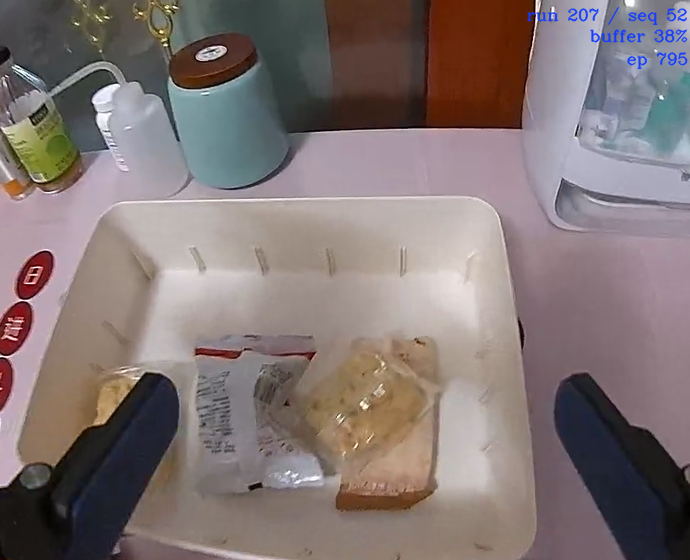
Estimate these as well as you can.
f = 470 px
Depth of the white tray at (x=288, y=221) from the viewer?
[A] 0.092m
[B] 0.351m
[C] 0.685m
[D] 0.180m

B

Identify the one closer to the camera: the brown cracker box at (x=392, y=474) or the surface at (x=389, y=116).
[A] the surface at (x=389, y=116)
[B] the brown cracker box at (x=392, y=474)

B

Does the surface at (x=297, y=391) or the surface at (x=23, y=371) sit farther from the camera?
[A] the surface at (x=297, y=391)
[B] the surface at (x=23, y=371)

B

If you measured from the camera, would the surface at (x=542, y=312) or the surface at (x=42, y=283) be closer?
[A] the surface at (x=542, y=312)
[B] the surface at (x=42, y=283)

A

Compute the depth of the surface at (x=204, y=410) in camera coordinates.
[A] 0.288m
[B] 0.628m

A

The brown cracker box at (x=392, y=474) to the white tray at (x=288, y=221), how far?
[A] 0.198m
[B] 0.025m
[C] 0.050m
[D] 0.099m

A

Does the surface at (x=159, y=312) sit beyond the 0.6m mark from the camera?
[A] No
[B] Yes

A

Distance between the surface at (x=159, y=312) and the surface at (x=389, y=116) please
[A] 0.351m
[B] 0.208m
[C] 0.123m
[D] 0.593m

A

